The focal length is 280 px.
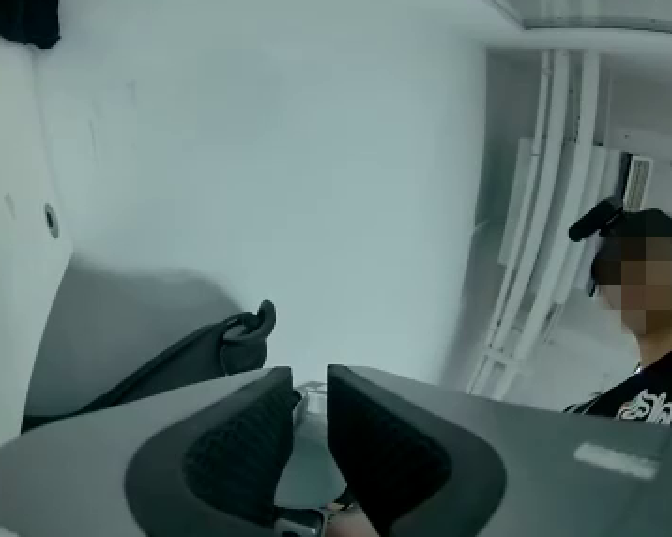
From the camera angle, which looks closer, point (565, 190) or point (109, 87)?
point (109, 87)

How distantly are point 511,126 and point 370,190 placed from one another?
1.52 metres

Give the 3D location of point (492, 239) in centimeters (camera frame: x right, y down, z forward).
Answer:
(124.5, -20.4, 210.1)

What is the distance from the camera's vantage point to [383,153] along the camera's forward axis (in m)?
0.98

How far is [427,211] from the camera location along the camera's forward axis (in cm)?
130.8

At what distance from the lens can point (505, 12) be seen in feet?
2.38

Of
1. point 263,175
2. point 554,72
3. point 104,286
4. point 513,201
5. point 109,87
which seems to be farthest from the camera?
point 513,201

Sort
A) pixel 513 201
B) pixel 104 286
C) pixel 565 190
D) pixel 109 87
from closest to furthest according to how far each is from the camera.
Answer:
1. pixel 109 87
2. pixel 104 286
3. pixel 565 190
4. pixel 513 201

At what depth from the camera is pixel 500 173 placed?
180.2 centimetres

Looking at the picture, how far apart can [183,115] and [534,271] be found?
2.08m

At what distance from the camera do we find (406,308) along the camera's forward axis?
153.0cm

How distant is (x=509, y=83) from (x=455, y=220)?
3.549ft

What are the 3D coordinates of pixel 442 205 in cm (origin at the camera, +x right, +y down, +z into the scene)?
(54.6, -31.2, 138.3)

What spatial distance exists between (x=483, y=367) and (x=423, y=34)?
7.746ft

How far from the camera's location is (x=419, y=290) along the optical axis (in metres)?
1.54

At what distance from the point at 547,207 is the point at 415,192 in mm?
930

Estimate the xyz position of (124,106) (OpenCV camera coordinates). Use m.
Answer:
(-0.447, -0.331, 0.443)

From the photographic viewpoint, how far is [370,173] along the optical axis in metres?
0.98

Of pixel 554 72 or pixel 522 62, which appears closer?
pixel 554 72

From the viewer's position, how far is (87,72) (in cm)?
36.3

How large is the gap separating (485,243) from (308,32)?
6.221ft

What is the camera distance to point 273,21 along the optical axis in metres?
0.54

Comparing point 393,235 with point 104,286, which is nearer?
point 104,286
